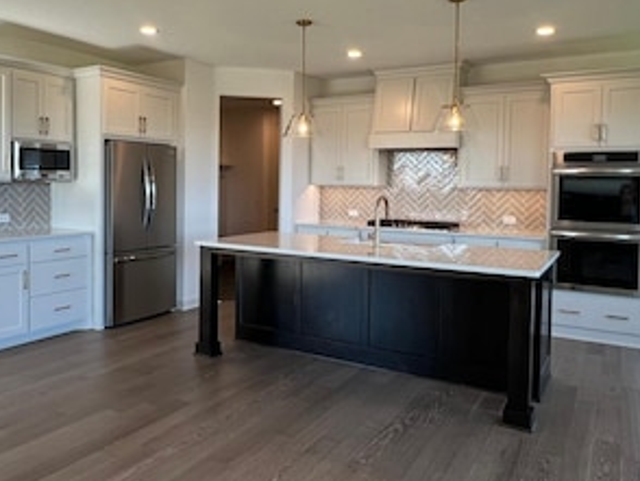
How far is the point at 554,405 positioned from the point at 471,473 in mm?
1186

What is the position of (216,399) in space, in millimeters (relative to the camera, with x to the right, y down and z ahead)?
(-663, 969, 3648)

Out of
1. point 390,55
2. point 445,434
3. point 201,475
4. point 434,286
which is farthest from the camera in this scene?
point 390,55

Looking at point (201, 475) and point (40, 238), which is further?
point (40, 238)

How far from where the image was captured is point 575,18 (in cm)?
449

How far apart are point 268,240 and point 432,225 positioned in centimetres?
223

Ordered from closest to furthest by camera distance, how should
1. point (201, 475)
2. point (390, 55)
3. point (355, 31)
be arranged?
point (201, 475) < point (355, 31) < point (390, 55)

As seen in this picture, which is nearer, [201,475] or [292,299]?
[201,475]

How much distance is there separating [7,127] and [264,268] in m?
2.42

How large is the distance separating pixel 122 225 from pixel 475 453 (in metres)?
3.52

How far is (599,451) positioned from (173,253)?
13.2ft

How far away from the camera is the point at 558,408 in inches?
152

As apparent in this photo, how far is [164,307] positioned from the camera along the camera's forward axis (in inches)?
227

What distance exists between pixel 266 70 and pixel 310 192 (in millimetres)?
1506

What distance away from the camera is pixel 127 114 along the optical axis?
17.1 ft

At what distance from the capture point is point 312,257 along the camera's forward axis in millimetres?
4080

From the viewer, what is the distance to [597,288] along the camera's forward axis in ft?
17.6

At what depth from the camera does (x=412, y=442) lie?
3.22 m

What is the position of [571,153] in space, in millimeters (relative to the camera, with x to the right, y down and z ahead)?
(2172, -791, 5382)

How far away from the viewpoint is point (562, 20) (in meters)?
4.55

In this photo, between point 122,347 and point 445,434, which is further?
point 122,347

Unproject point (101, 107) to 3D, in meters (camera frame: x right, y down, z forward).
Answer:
(-1.98, -1.20, 4.99)

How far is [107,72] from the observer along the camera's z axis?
4.97 meters
